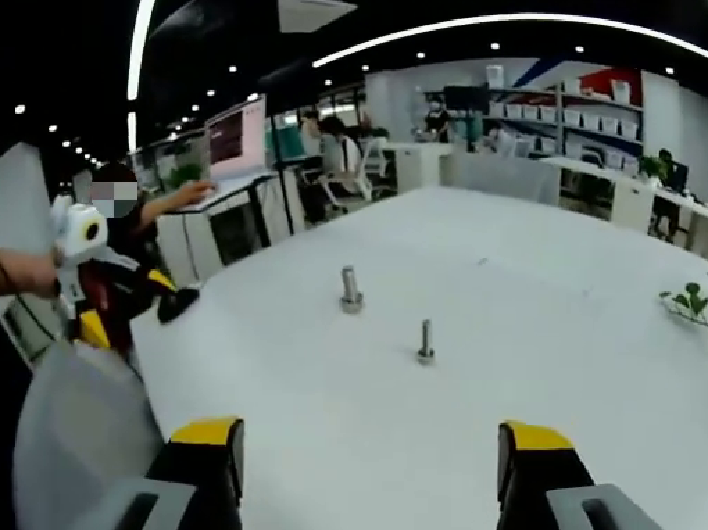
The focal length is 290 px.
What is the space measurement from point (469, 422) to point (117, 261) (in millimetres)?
465

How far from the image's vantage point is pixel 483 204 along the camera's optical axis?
0.894 m

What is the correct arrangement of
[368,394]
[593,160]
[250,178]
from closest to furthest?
[368,394], [250,178], [593,160]

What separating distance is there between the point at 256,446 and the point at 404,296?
310 mm

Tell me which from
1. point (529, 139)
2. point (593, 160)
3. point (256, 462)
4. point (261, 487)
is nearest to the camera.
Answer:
point (261, 487)

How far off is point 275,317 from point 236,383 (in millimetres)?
143

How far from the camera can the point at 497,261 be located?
1.735 ft

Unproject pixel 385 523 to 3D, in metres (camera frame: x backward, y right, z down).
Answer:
(-0.162, 0.024, 0.199)

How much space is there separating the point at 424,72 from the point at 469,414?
5.013m

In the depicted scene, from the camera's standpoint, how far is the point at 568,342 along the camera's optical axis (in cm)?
30.8

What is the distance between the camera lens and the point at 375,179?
3734 millimetres

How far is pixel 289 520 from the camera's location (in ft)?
0.553

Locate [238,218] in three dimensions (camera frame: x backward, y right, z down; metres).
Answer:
(-2.468, -1.026, -0.431)

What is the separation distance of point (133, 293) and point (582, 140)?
4.549 meters

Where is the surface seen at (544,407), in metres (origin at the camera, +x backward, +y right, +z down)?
(-0.233, 0.199, 0.142)

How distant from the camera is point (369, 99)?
4.548 m

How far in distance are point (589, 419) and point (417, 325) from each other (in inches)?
10.12

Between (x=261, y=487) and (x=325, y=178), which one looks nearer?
(x=261, y=487)

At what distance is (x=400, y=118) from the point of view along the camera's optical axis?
174.17 inches

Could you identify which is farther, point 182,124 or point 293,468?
point 182,124

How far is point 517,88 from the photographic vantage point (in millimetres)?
3206

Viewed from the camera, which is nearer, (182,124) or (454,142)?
(454,142)

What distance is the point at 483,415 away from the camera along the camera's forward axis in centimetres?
24.4
